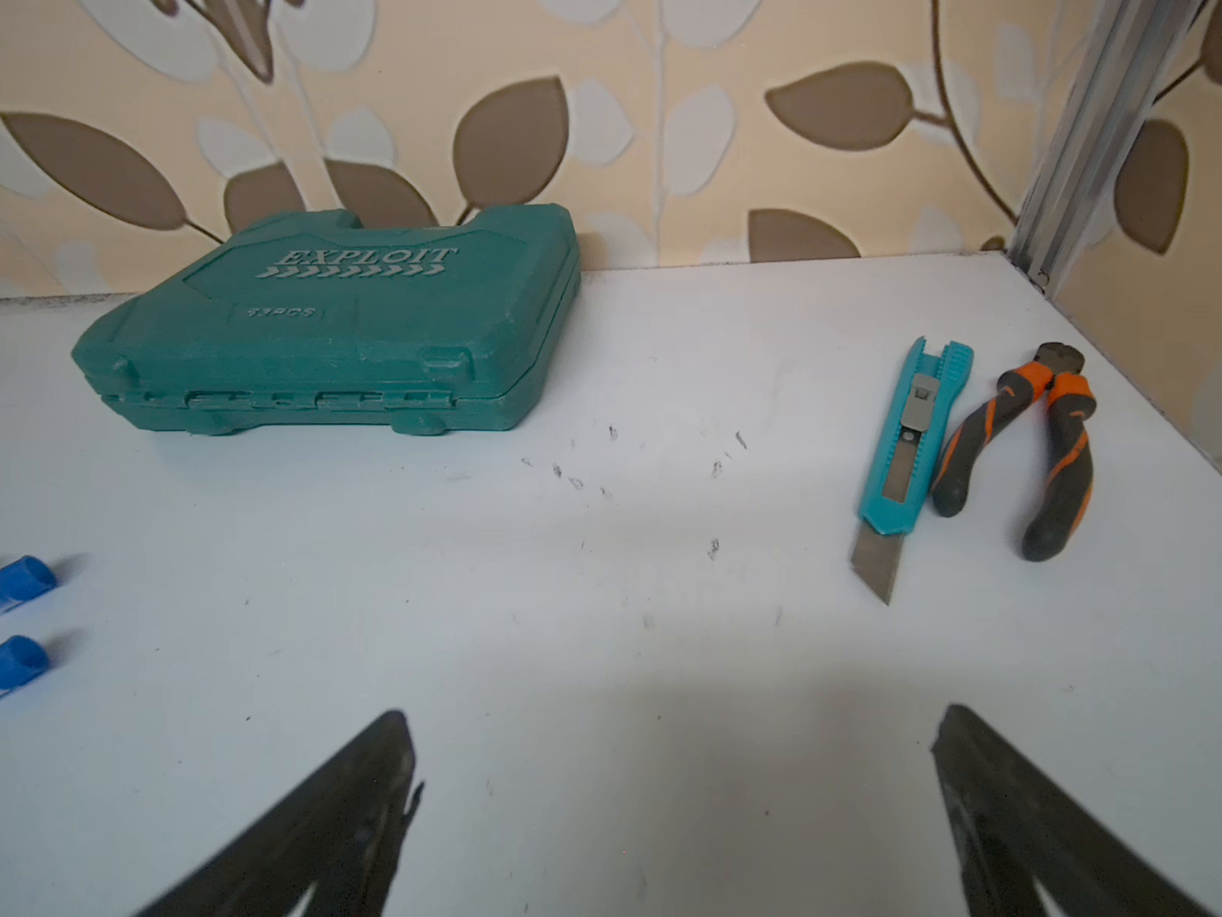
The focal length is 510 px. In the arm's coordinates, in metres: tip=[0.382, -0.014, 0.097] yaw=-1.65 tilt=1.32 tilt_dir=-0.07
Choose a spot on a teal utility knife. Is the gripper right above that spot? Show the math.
Teal utility knife: pixel (934, 377)
Where the gripper would land: (683, 873)
Gap right in the picture ≈ 0.149 m
Gap up in the picture ≈ 0.210 m
Picture right, in the arm's axes = (cos(yaw), sin(yaw)) = (cos(-1.65), sin(-1.65)) = (-0.079, -0.997)
Picture up, in the arm's axes = (-sin(yaw), cos(yaw)) = (0.997, -0.079)
Move = gap right * picture right + gap up * picture up = 0.149 * (-0.079, -0.997) + 0.210 * (0.997, -0.079) = (0.198, -0.165) m
New position = tip + move = (0.382, -0.014) + (0.198, -0.165) = (0.580, -0.179) m
Length of the move = sqrt(0.198^2 + (-0.165)^2) = 0.258 m
Lined up (within 0.02 m)? 0.258 >= 0.02, so no
